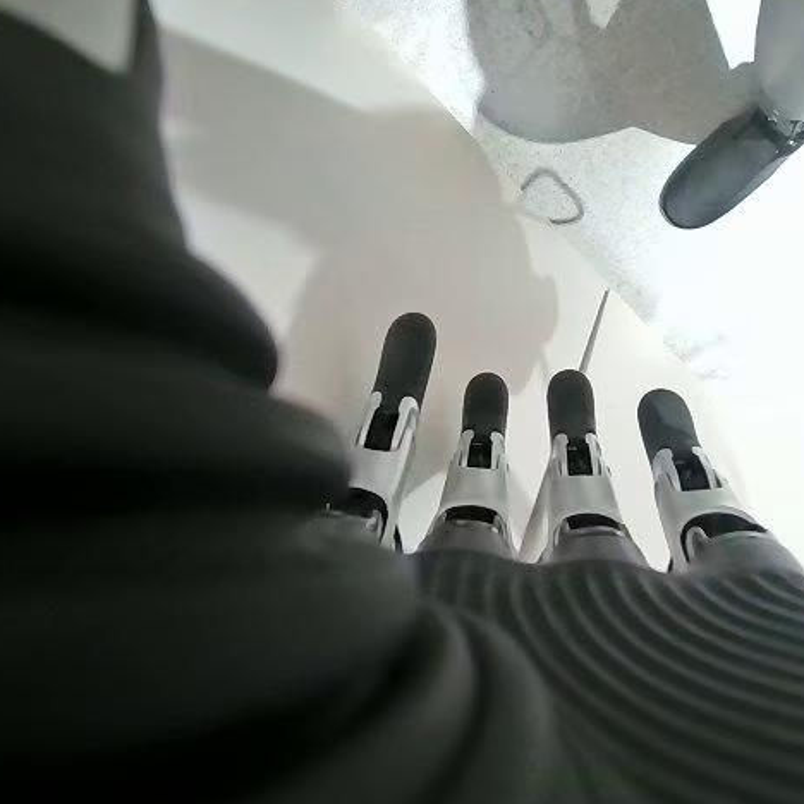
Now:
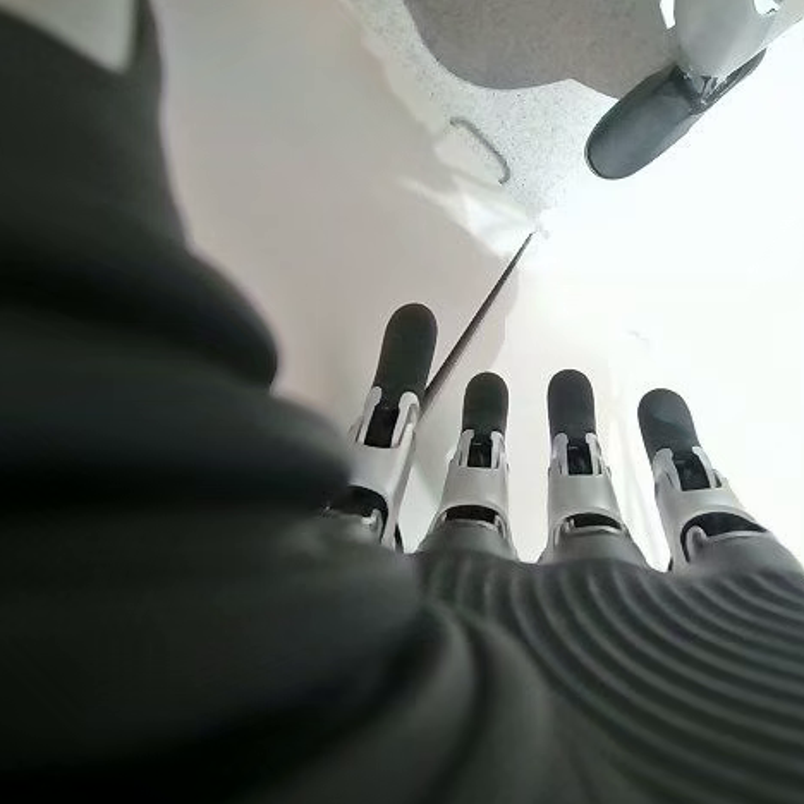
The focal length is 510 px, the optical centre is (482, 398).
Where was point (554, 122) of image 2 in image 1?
[624, 174]
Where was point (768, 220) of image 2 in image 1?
out of view
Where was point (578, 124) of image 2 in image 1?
[650, 175]
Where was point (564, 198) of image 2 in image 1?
[637, 249]
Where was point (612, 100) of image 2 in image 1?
[688, 147]
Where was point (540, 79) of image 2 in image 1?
[609, 132]
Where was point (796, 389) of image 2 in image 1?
out of view
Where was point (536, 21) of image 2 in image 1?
[604, 75]
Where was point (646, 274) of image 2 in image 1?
[731, 324]
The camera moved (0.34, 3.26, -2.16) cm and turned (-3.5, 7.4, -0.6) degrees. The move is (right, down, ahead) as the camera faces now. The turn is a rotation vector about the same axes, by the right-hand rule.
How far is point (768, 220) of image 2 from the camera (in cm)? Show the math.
Match in image 1: out of view, so can't triangulate
Depth ~ 53.4 cm
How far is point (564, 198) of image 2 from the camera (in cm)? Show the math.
Match in image 1: (637, 249)
Lens distortion: small
Corrected for the turn = (637, 249) rotated by (3.5, -7.4, 0.6) degrees = (571, 221)
Parallax in y = 221 - 198 = 23 px
Pixels from centre = 221 - 398 = -177 px
Depth = (focal length * move down - pixels from centre * move ahead) / parallax = (510 * 3.26 - (-177) * (-2.16)) / 23 = (1662.6 - 382.32) / 23 = 1280.28 / 23 = 55.7 cm
